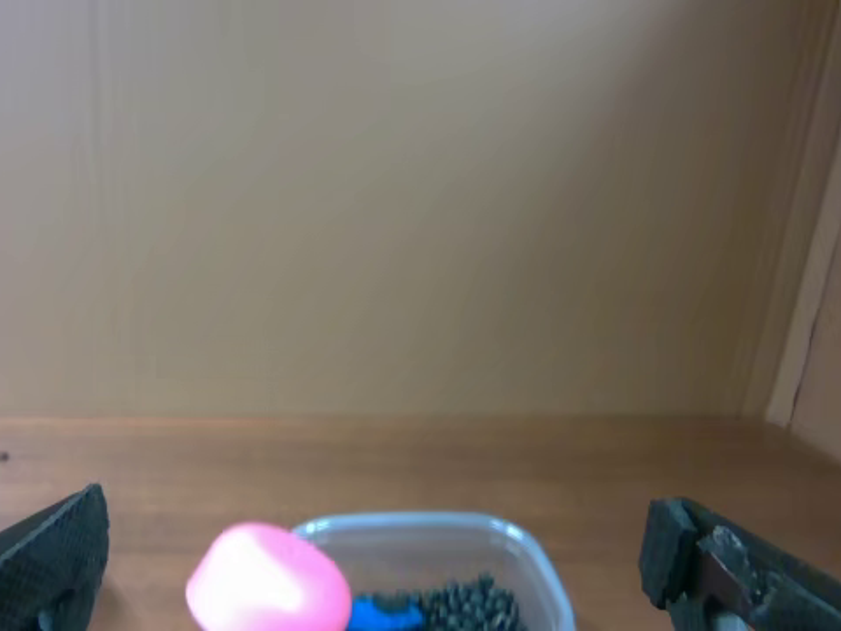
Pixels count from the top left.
If we only count the gripper's forward direction, how far is the bowl @ column 396, row 551 from the fingertips (inches)? Number only. 7.5
If we only count the gripper's forward direction, how far is the pink scoop from the fingertips (inches)? Number only. 3.6
how much sideways and how much vertical for the gripper to target the pink scoop
Report lengths in inches. Number only. Positive means right and down. -1.9, +5.0
Estimate the sideways and vertical offset of the bowl @ column 396, row 551 from the gripper's line of sight. Report lengths in inches. Number only. Count right and down as positive. +0.2, +8.4
